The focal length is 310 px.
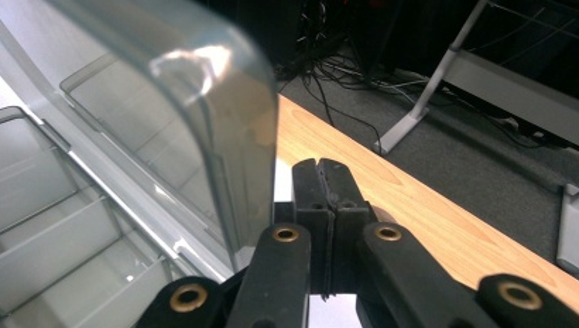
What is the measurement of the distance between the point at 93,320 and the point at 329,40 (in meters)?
1.79

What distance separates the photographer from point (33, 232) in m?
0.18

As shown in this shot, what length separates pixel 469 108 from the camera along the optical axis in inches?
67.43

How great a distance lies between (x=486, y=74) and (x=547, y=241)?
69.1cm

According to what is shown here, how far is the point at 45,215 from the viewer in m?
0.19

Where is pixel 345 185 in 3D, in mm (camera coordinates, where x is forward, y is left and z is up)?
(90, -16, -6)

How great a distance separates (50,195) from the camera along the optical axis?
18.6cm

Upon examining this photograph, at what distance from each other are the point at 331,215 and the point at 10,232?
7.88 inches

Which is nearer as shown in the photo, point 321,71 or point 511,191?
point 511,191

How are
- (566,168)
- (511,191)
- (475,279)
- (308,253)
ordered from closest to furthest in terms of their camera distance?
(308,253) → (475,279) → (511,191) → (566,168)

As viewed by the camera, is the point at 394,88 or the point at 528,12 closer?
the point at 528,12

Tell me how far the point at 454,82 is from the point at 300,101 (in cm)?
69.0

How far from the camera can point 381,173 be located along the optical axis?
0.982ft

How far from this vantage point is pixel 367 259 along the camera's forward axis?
67 millimetres

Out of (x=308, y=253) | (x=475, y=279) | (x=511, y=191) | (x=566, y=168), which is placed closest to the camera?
(x=308, y=253)

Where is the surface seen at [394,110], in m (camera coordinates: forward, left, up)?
(1.555, -0.534, 0.269)

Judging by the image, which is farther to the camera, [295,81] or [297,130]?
[295,81]

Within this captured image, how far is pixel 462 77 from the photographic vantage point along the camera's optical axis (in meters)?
1.31

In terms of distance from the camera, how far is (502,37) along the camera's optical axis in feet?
3.96

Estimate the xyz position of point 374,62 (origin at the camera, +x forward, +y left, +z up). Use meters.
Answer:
(1.394, -0.389, 0.460)

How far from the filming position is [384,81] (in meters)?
1.71

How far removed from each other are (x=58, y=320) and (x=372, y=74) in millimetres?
1489

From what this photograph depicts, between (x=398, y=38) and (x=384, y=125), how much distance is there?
0.55 meters
